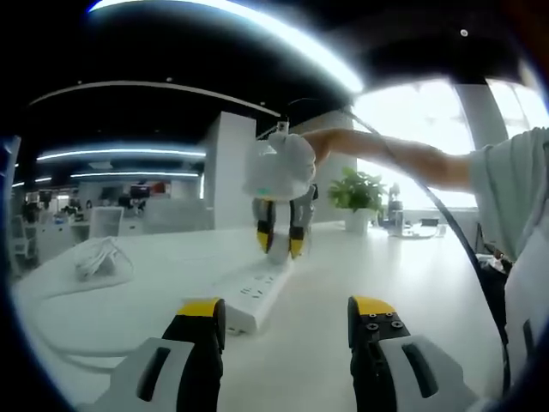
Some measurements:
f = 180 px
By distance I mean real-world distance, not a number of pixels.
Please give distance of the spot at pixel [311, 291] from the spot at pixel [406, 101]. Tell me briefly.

Somewhere around 98.1 in.

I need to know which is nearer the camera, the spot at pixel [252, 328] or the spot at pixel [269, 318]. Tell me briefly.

The spot at pixel [252, 328] is closer.

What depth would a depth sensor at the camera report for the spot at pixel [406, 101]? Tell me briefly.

The camera is 60.4 in from the spot at pixel [406, 101].

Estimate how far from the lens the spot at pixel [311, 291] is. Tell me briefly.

10.1 in or so.

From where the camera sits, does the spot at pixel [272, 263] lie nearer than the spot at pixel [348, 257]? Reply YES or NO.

YES

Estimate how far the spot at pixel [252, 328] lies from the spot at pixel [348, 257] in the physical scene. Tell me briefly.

Roughly 13.7 in in a straight line.

